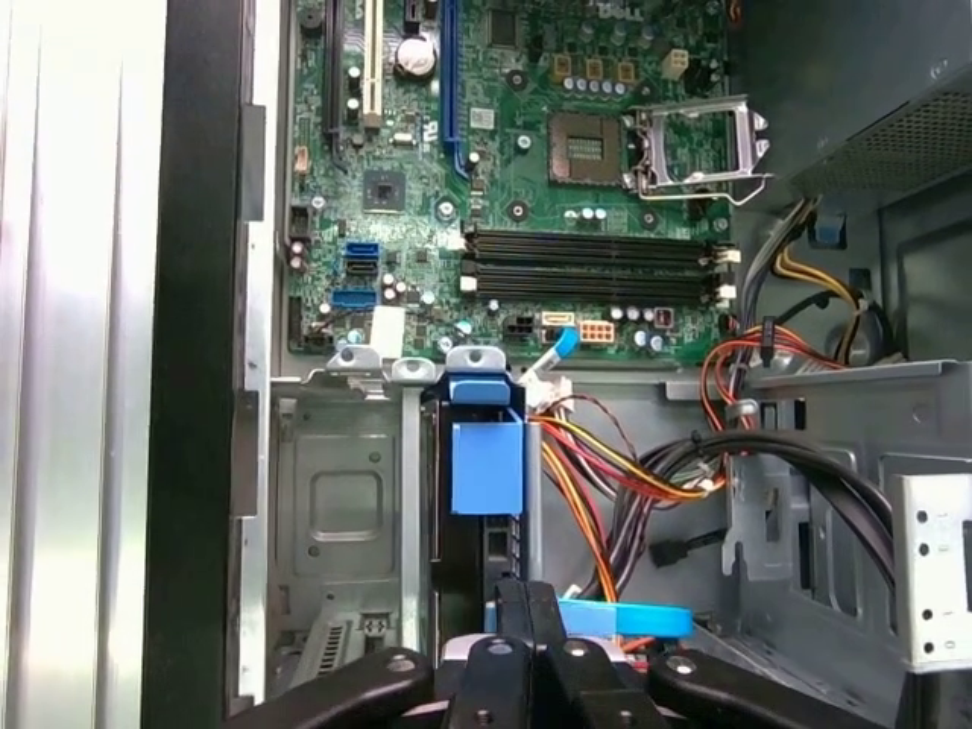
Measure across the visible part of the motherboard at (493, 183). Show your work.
Real size ≈ 23.3 cm
Edges: (290, 183), (720, 183)
Size in pixels = 720 - 290 = 430 px
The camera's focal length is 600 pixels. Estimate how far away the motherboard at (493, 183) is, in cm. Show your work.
Depth = focal length * real size / size in pixels = 600 * 23.3 / 430 = 32.5 cm
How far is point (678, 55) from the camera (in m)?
0.338
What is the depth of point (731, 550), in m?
0.287
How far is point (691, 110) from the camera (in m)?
0.333
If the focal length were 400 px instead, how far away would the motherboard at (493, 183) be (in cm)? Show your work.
Depth = focal length * real size / size in pixels = 400 * 23.3 / 430 = 21.7 cm
